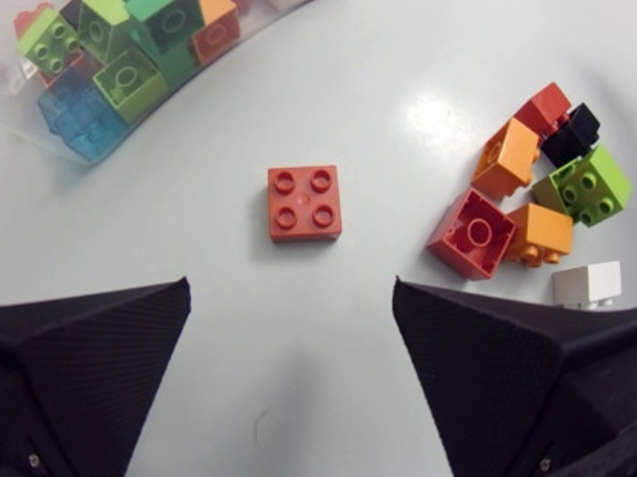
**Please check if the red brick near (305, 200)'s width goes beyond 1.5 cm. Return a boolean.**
true

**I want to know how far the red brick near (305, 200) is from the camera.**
15.4 cm

